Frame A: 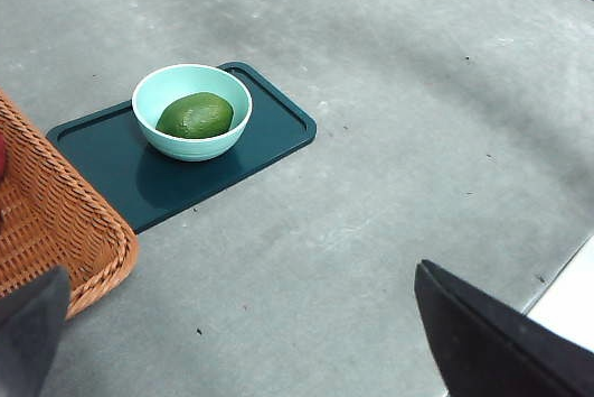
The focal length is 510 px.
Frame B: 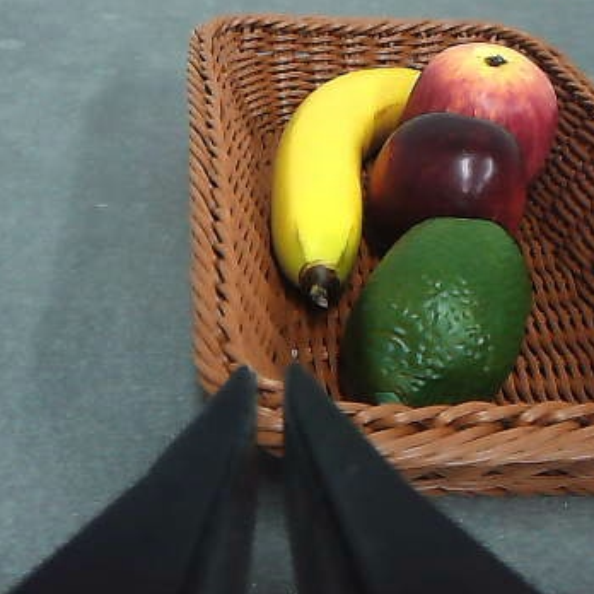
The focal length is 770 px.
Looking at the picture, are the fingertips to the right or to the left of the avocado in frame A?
right

